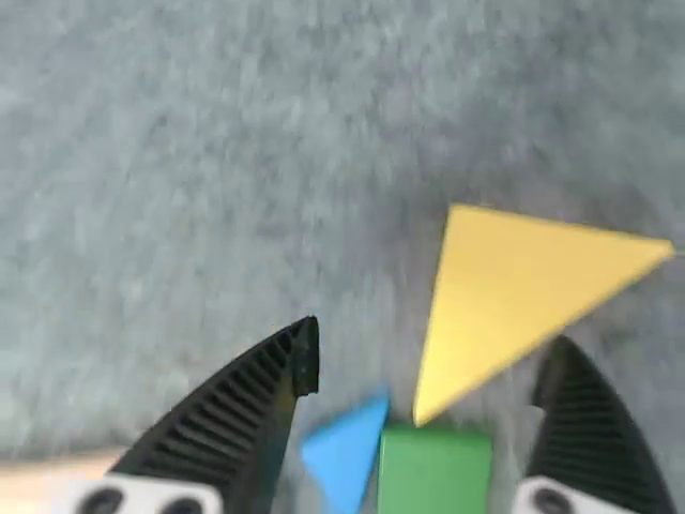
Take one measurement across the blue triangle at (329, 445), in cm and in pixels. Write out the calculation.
True span: about 2.4 cm
Endpoints: (305, 439), (374, 458)
Span in the image = sqrt((374 - 305)^2 + (458 - 439)^2) = 72 px
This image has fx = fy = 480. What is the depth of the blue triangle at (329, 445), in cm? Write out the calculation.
Depth = focal length * true span / span in the image = 480 * 2.4 / 72 = 16.0 cm
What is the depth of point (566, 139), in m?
0.160
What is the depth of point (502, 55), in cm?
16.0
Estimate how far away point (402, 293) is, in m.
0.165
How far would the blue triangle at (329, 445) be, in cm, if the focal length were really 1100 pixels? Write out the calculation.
Depth = focal length * true span / span in the image = 1100 * 2.4 / 72 = 36.7 cm
